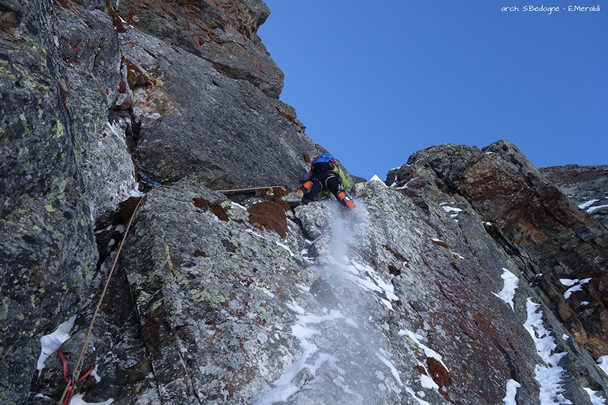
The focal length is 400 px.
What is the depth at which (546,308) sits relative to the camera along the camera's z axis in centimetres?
1510

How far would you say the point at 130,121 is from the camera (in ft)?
38.7

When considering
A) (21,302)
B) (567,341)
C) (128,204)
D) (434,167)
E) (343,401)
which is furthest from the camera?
(434,167)

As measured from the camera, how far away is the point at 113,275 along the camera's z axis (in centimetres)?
754

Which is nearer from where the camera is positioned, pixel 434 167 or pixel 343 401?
pixel 343 401

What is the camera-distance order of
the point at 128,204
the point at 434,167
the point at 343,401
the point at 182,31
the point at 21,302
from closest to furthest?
the point at 21,302, the point at 343,401, the point at 128,204, the point at 182,31, the point at 434,167

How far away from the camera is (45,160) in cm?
536

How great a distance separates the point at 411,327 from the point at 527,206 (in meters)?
16.6

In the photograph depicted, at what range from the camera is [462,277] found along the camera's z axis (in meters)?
13.4

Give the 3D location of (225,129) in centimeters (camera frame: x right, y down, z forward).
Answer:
(-273, -252, 1388)

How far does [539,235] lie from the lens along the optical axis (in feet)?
71.2

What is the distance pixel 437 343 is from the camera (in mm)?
9586

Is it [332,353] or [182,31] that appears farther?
[182,31]

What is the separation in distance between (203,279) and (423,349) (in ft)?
17.1

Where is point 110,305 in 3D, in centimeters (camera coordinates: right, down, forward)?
(-335, 178, 693)

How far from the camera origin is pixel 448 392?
8445 mm

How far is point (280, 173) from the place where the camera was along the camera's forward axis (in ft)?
46.5

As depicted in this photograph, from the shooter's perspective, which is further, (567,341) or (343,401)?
(567,341)

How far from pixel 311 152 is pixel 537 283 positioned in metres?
12.0

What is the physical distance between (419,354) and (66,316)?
6.94 metres

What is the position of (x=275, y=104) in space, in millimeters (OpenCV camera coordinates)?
(-1427, -4969, 20375)

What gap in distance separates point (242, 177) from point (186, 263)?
18.2ft

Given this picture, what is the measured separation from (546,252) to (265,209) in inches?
673
